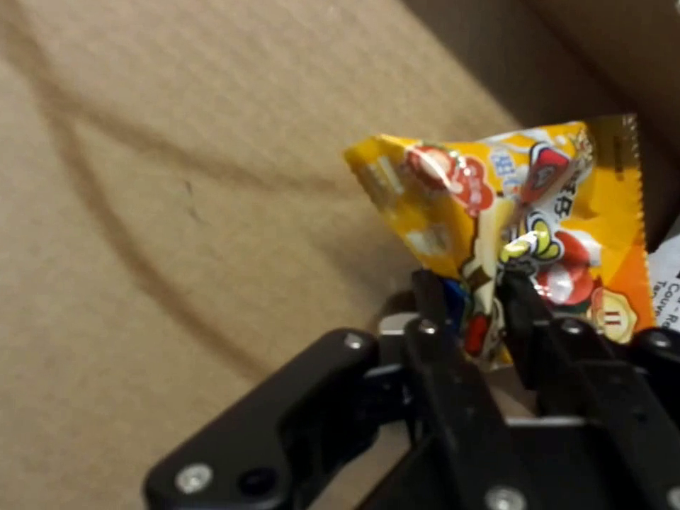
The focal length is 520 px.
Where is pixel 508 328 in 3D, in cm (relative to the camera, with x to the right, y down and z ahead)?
(5.0, 2.2, 15.1)

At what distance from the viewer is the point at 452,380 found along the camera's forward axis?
0.097 meters

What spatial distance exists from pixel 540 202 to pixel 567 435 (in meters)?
0.072

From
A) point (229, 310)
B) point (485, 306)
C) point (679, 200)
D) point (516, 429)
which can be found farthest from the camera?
point (679, 200)

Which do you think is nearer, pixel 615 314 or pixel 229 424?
pixel 229 424

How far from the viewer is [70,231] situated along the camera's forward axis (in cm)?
15.3

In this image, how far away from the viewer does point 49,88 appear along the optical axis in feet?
0.484

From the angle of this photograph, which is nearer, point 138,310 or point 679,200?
point 138,310

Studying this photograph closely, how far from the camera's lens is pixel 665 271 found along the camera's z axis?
18.0 cm

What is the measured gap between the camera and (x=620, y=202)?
149mm

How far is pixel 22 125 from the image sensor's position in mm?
147

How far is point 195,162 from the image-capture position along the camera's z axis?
6.21 inches

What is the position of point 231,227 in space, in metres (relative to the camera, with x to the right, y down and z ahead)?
(-0.033, -0.009, 0.162)

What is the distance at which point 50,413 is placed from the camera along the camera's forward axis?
157 millimetres

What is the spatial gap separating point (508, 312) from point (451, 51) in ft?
0.288

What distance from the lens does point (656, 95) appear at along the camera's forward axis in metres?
0.173

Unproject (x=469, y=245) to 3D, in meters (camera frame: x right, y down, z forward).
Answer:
(0.034, -0.003, 0.135)

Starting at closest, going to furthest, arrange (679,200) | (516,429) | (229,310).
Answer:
(516,429) < (229,310) < (679,200)

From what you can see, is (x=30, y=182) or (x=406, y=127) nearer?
(x=30, y=182)

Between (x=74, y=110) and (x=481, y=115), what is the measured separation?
12.4cm

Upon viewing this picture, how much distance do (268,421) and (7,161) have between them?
0.355 feet

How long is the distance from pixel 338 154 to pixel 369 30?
0.131 feet

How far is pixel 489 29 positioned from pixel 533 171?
0.210 ft
